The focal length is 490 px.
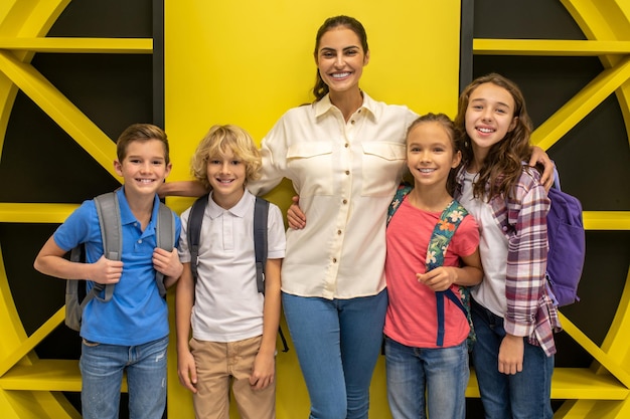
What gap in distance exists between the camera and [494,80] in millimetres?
1948

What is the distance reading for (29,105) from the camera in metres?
2.69

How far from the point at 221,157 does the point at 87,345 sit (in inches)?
38.0

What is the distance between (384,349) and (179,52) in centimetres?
166

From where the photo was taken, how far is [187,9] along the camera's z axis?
2273mm

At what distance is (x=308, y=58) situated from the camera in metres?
2.31

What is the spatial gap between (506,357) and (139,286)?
1.50 meters

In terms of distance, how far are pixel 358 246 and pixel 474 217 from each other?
1.56 ft

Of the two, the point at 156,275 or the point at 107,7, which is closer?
the point at 156,275

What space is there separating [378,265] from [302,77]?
3.16 feet

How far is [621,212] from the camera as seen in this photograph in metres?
2.55

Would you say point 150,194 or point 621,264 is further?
point 621,264

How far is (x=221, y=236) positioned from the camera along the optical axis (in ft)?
6.96

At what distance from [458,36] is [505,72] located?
20.3 inches

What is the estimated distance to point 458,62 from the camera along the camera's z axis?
2283 mm

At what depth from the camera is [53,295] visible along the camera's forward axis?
2771mm

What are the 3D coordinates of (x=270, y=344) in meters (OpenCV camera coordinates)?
(-0.19, 0.59, 2.13)

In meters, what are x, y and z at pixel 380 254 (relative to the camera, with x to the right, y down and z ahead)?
(0.27, 0.19, 2.03)

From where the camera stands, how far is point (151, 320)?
2.05 meters

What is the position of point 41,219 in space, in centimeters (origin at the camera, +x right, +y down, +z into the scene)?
(-132, 5, 237)

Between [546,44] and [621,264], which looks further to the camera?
[621,264]
